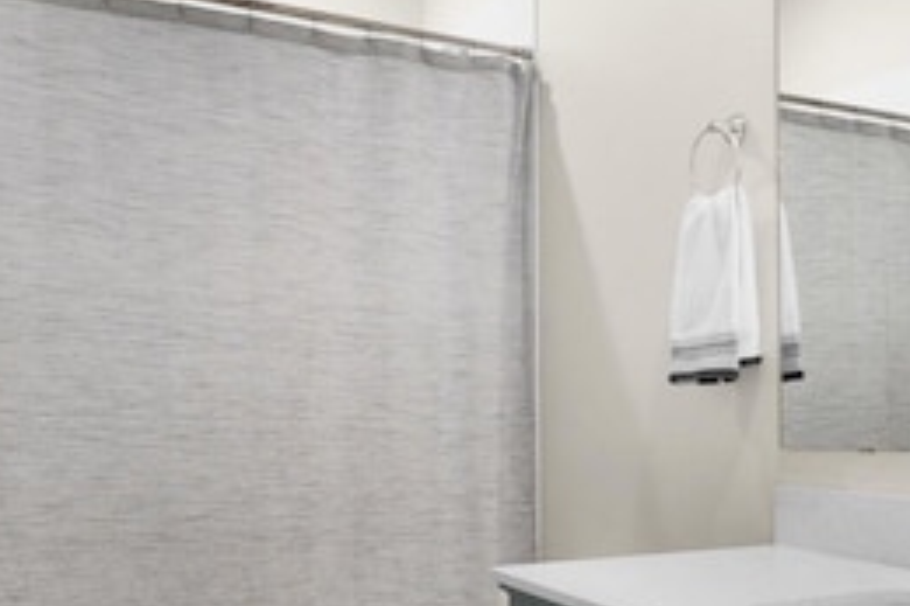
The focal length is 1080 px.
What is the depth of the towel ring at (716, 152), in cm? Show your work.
Endpoints: (712, 118), (712, 191)
Real size ~ 13.9 cm
Apparent size = 191 - 118 = 73 px
Depth = focal length * real size / apparent size = 1080 * 13.9 / 73 = 205.6 cm
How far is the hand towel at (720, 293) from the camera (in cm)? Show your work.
Endpoints: (718, 187), (716, 381)
Real size ~ 36.2 cm
Apparent size = sqrt((718 - 716)**2 + (381 - 187)**2) = 194 px
Depth = focal length * real size / apparent size = 1080 * 36.2 / 194 = 201.5 cm
